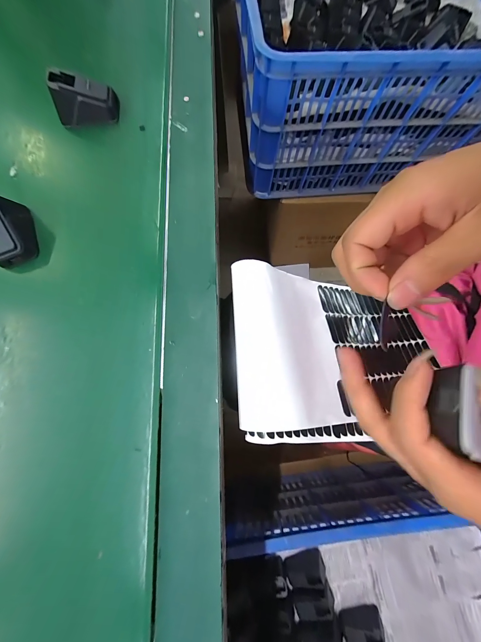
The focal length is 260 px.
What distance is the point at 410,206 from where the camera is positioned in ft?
0.45

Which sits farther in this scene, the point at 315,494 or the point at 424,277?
the point at 315,494

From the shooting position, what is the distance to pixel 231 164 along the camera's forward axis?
1.07 m

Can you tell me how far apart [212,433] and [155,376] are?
0.08m

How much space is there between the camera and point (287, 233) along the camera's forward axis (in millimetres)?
932

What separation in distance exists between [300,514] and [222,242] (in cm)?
100.2

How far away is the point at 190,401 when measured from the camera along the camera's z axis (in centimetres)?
23.4

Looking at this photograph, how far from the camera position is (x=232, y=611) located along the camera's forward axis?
17.24 inches

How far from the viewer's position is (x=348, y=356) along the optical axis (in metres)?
0.17

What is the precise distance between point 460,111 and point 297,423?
65.8 cm

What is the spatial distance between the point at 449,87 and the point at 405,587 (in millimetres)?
883

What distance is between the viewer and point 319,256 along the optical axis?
3.149 ft

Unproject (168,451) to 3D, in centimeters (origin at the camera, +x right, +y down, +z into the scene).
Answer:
(-6.2, 11.1, 21.8)

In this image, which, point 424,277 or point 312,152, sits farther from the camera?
point 312,152

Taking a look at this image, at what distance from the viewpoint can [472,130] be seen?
0.52 m

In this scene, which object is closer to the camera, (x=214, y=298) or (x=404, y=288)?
(x=404, y=288)

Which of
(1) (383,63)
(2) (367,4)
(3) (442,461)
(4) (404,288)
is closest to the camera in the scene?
(3) (442,461)

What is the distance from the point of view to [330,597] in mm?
444

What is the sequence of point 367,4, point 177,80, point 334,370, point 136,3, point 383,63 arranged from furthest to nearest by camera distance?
point 367,4 > point 136,3 > point 383,63 > point 177,80 > point 334,370

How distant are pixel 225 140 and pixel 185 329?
1.00 metres

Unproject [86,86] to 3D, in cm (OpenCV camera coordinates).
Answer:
(-17.4, -26.5, 28.9)

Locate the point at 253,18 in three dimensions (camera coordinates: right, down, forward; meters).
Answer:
(0.020, -0.449, 0.381)

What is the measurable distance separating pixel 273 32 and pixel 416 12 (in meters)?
0.28
